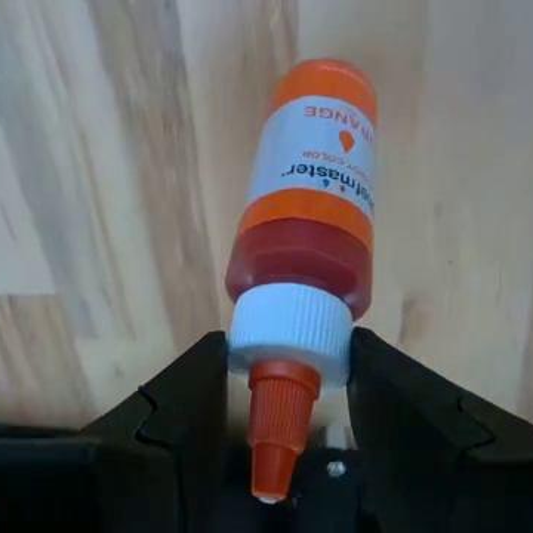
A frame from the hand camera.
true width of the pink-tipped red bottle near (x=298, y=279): 3.2 centimeters
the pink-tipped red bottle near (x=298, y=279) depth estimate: 10.0 centimeters
